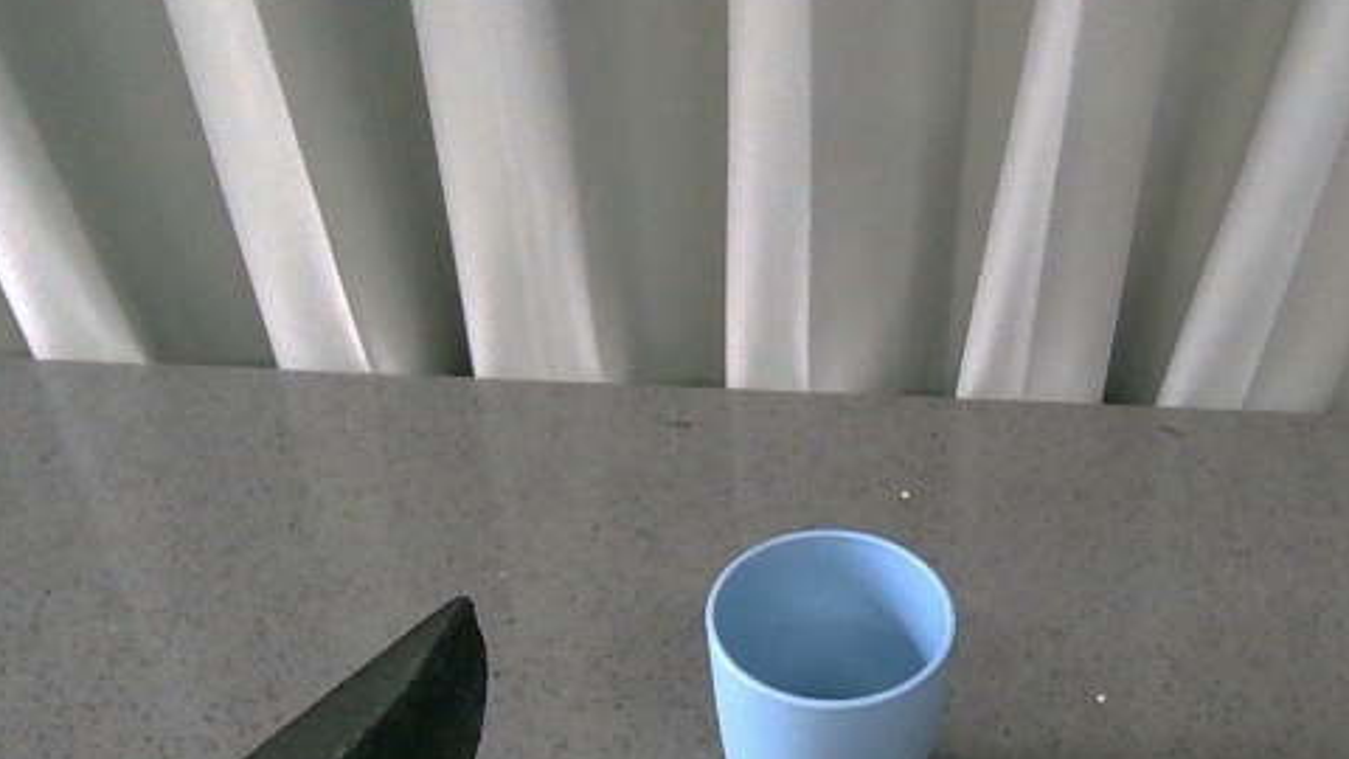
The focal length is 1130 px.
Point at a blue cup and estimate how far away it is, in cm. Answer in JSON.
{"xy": [827, 625], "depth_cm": 40.0}
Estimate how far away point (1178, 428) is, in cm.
64.0
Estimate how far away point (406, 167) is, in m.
0.622
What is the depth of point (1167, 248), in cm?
62.9
